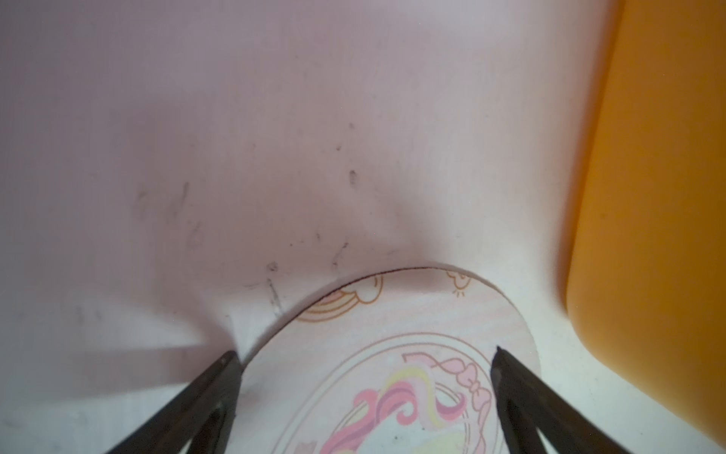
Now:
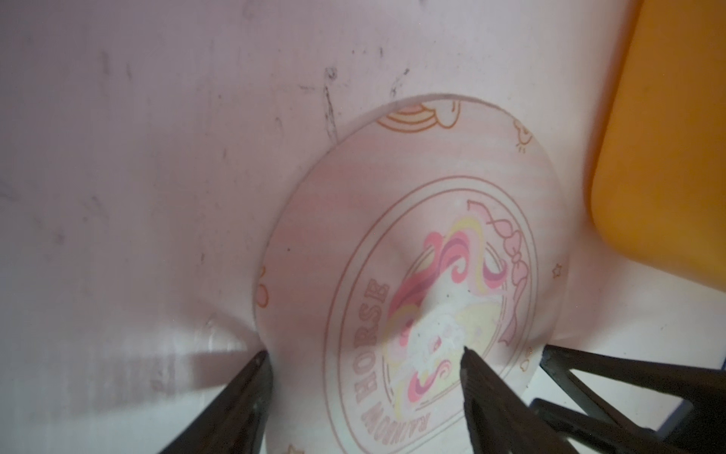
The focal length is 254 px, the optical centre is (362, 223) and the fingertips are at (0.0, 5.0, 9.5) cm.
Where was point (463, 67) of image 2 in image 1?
[403, 224]
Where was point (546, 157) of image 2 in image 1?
[493, 288]
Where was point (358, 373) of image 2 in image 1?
out of view
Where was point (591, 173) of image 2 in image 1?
[565, 274]
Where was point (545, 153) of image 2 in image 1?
[490, 285]
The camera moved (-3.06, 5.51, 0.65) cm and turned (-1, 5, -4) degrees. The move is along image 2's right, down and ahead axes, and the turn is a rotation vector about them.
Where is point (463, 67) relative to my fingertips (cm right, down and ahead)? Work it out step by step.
Match in image 1: (403, 224)
Lens distortion: small
Corrected for the turn = (403, 224) rotated by (1, -5, 4) degrees = (381, 222)
Disparity in y = 222 - 67 = 155 px
Pixels from centre = 222 - 223 = -1 px
Depth = (focal length × move down - pixels from centre × move ahead) / disparity = (254 × 5.51 - (-1) × 0.65) / 155 = (1399.54 - (-0.65)) / 155 = 1400.19 / 155 = 9.0 cm
Right of the camera ≈ 3.6 cm
Down from the camera ≈ -5.2 cm
Offset = (right, down, depth) - fingertips = (3.6, -5.2, 9.0) - (0.0, 5.0, 9.5) = (3.6, -10.2, -0.5) cm
If I closed now, would that point be between the fingertips? no
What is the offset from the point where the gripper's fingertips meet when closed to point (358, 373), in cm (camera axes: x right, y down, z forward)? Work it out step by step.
Match in image 1: out of view, so can't triangulate
Depth ≈ 10.7 cm
Right of the camera ≈ -0.2 cm
Down from the camera ≈ 5.9 cm
Offset = (right, down, depth) - fingertips = (-0.2, 5.9, 10.7) - (0.0, 5.0, 9.5) = (-0.2, 0.9, 1.2) cm
If I closed now, would that point be between the fingertips? maybe
